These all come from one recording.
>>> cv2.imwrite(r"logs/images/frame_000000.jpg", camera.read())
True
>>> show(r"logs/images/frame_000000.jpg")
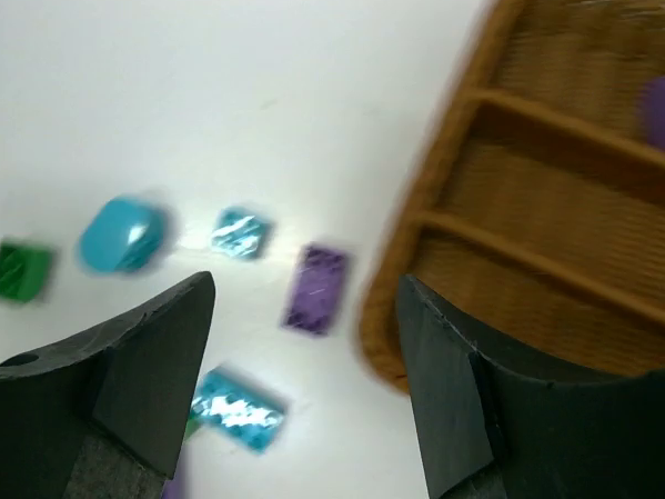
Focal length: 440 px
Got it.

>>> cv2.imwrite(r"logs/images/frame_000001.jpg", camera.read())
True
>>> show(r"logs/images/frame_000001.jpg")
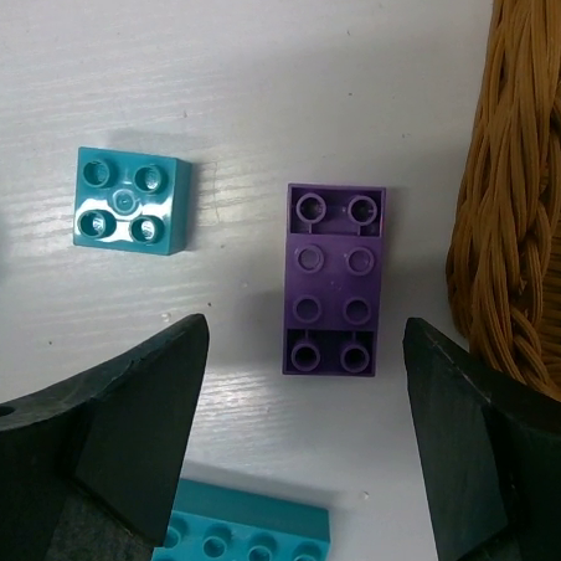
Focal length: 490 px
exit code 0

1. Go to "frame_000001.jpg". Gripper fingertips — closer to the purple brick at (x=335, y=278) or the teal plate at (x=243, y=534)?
Closest is the purple brick.
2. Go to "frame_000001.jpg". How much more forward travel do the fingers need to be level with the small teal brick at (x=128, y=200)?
32 millimetres or so.
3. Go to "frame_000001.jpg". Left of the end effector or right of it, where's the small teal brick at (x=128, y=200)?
For the small teal brick at (x=128, y=200), it's left.
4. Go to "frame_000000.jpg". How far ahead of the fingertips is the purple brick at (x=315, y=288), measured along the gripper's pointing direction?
Something like 86 millimetres.
